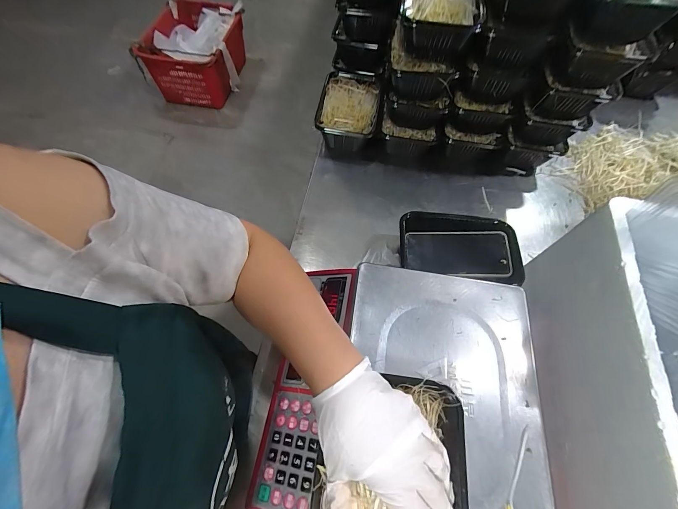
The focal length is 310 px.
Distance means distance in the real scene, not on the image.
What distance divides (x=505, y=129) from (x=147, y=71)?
214.5 centimetres

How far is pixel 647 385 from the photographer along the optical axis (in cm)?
27.9

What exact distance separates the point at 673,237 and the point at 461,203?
0.289 metres

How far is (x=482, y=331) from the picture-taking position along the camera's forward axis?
0.381m

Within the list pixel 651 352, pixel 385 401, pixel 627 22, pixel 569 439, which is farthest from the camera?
pixel 627 22

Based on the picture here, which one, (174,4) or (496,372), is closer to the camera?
(496,372)

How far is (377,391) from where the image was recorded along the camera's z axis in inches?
9.84

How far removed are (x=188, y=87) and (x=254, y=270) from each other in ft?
6.574

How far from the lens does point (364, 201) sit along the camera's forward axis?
1.997 feet

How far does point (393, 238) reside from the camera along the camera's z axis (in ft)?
1.859

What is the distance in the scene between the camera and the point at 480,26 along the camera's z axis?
421 millimetres

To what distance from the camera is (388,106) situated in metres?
0.583

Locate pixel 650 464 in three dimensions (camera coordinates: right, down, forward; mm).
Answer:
(258, 174, 260)

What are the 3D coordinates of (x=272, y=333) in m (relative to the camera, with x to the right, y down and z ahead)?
(-0.061, 0.073, 0.287)

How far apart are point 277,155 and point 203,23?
39.24 inches

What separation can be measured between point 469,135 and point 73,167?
0.611m

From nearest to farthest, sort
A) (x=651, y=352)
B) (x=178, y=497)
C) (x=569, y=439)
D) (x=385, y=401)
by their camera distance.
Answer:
(x=178, y=497) → (x=385, y=401) → (x=651, y=352) → (x=569, y=439)

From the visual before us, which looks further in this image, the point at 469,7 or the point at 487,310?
the point at 469,7

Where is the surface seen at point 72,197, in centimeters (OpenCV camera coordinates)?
(-17.4, -3.7, 20.4)

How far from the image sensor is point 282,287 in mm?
300

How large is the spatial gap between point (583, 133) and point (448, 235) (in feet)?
1.525

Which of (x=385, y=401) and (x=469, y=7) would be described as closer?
(x=385, y=401)

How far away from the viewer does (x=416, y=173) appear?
0.646 m
